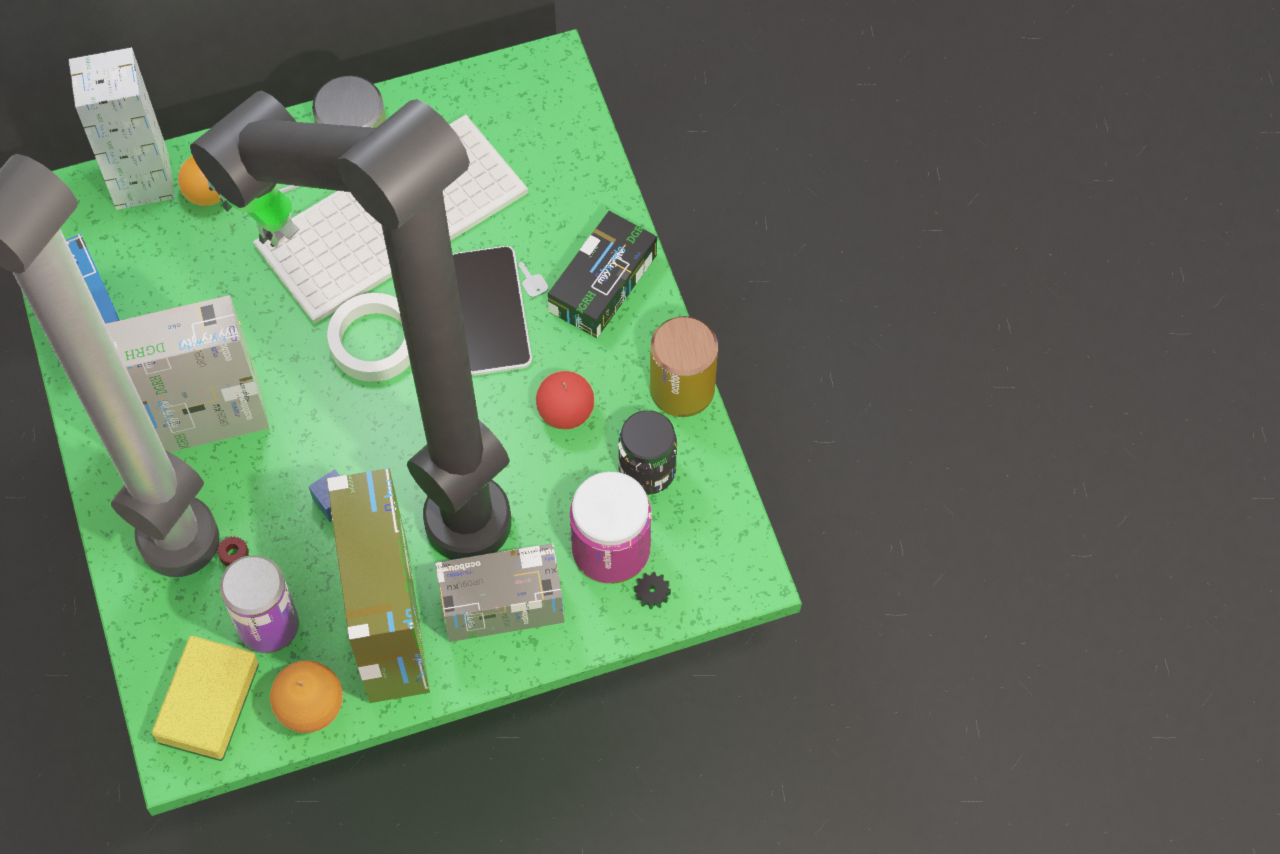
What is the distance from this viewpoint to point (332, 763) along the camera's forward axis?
3005 millimetres

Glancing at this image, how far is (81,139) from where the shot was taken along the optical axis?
2815 mm

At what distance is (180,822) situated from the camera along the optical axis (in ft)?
9.739

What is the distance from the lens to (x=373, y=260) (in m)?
2.555

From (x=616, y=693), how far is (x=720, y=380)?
51.2cm

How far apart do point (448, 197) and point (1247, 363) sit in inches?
52.54

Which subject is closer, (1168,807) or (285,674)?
(285,674)

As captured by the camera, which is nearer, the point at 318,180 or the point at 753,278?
the point at 318,180

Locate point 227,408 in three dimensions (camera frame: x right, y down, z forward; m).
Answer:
(-0.452, -0.020, 2.410)

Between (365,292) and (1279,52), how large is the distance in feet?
5.642

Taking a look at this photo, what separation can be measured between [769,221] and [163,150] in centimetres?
110.7

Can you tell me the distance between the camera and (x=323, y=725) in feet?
7.509

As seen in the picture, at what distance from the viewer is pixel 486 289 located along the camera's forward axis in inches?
100.32

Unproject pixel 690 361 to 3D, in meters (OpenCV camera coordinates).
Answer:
(0.055, -0.071, 2.393)

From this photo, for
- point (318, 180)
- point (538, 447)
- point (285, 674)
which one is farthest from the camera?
point (538, 447)

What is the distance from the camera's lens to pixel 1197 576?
313.0cm

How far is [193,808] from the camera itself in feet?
9.767
